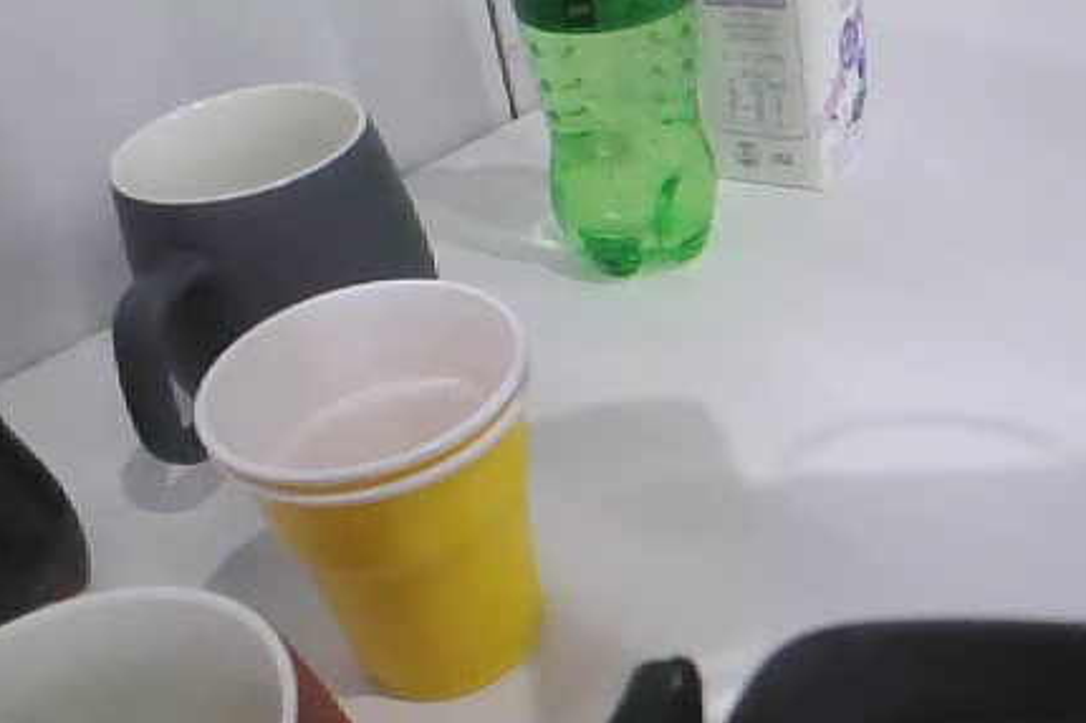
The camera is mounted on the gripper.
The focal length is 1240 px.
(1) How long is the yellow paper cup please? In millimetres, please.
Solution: 101
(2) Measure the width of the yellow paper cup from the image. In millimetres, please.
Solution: 60
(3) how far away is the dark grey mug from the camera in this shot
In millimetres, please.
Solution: 361
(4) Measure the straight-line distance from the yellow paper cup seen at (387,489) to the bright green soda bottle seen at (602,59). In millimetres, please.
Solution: 222
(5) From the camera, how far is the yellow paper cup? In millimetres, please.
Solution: 257
